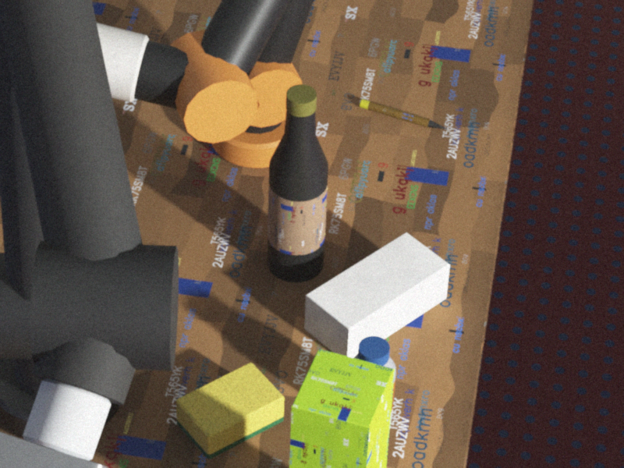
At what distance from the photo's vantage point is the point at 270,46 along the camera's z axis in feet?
7.105

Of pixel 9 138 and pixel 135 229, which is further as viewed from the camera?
pixel 9 138

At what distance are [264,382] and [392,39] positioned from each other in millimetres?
611

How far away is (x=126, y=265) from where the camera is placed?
5.198 feet

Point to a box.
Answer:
(377, 296)

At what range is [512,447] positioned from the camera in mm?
2938

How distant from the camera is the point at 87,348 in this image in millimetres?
1575

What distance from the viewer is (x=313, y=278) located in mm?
2129

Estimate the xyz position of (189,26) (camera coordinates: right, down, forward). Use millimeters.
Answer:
(-148, -250, 2437)

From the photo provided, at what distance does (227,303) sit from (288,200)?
13.5 cm

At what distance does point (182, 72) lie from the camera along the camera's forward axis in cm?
201.3

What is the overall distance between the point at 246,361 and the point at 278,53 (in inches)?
13.77

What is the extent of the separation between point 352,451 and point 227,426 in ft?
0.769

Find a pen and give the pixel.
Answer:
(399, 114)

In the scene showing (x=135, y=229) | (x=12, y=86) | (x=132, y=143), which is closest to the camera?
(x=135, y=229)

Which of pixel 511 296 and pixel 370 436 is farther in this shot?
pixel 511 296

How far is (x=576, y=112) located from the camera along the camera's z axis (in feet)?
11.463

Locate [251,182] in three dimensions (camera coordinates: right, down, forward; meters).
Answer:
(-0.067, -0.057, 2.237)

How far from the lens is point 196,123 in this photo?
2.013 meters
